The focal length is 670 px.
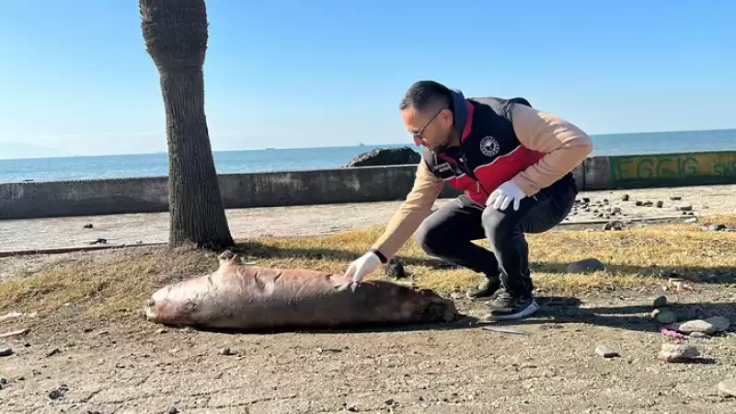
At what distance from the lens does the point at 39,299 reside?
547cm

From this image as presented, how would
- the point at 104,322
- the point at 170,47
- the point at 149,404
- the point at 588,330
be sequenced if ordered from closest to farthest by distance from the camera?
the point at 149,404
the point at 588,330
the point at 104,322
the point at 170,47

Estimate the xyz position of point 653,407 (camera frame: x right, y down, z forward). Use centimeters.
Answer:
(116, 81, 273)

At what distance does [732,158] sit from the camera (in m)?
15.3

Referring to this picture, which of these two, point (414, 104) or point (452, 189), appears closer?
point (414, 104)

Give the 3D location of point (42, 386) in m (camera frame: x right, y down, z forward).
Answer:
(-1.66, 0.92, 3.43)

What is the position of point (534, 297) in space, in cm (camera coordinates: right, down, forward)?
(116, 63, 469)

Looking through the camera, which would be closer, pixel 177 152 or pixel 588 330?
pixel 588 330

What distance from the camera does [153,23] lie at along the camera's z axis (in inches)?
262

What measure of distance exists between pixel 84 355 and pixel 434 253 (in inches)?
92.8

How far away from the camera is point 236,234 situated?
998 cm

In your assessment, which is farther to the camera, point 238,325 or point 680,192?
point 680,192

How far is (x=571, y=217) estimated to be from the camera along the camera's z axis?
33.4ft

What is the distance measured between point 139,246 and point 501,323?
4.99 metres

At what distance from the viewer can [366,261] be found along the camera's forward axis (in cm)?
424

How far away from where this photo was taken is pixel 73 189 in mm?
14445

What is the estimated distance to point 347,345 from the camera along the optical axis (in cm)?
384

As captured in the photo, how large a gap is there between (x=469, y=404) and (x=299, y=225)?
8.24 m

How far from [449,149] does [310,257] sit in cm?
289

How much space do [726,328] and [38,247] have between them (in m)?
8.59

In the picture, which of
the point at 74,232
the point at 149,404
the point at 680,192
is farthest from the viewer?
the point at 680,192

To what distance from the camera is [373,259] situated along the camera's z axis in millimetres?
4250

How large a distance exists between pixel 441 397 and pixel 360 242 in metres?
4.53
